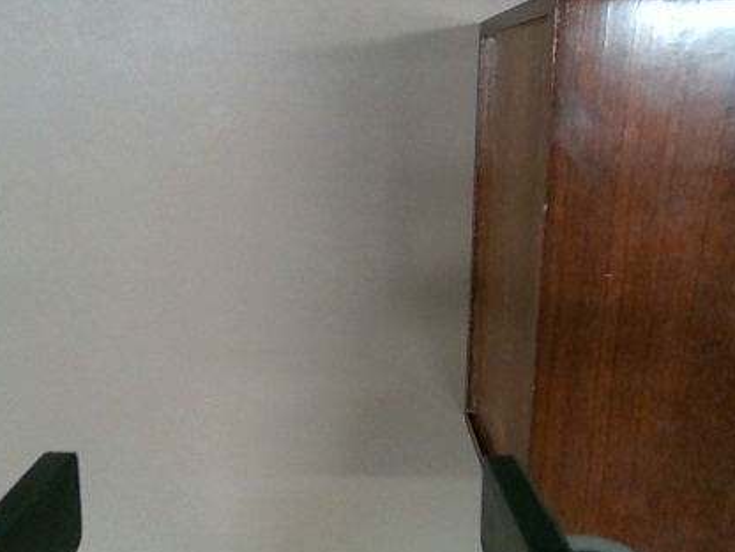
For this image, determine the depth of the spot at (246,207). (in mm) 589
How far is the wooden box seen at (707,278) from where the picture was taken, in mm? 392
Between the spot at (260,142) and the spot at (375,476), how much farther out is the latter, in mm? 88
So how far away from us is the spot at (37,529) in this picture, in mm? 127
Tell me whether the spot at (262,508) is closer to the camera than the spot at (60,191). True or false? false
